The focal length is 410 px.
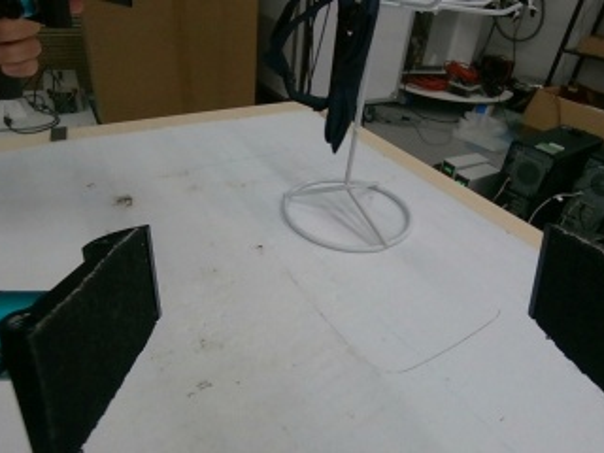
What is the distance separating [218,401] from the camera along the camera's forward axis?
0.814 ft

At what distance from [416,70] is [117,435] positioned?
3001 millimetres

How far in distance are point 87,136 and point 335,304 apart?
0.422m

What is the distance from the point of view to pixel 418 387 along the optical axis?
0.267 metres

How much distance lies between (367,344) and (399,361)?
0.97 inches

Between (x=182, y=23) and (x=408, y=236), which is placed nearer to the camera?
(x=408, y=236)

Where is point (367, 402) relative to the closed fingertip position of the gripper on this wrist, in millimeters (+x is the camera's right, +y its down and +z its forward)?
(32, 104, 143)

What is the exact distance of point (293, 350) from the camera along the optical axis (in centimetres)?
28.4

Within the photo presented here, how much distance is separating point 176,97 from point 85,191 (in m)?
1.739

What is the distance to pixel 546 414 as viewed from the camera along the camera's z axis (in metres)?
0.259

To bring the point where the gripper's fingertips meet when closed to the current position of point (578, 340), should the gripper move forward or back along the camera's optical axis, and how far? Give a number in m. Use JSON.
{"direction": "back", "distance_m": 0.032}

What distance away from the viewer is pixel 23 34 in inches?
12.57

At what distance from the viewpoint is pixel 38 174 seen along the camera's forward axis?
45.2 cm

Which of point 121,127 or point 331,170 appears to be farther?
point 121,127

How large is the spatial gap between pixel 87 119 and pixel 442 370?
2317 mm

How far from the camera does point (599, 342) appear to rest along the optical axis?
0.249 feet

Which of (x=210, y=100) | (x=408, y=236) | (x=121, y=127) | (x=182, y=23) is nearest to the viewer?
(x=408, y=236)

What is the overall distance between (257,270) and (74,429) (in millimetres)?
288

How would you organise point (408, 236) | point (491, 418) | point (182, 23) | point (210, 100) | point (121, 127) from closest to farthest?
point (491, 418) < point (408, 236) < point (121, 127) < point (182, 23) < point (210, 100)

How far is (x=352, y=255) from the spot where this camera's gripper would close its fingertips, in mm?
268

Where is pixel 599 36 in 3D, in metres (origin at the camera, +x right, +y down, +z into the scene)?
(1.792, -1.144, 2.456)

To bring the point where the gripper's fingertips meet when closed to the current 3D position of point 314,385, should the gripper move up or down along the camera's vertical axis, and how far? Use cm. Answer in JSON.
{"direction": "down", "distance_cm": 9.6}

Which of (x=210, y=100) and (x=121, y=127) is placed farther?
(x=210, y=100)

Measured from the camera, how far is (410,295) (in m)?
0.339

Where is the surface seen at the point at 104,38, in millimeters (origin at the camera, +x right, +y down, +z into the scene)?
(-845, -805, 1743)

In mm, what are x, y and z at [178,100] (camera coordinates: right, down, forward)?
(-611, -622, 2025)

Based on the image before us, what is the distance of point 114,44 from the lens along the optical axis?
177.0cm
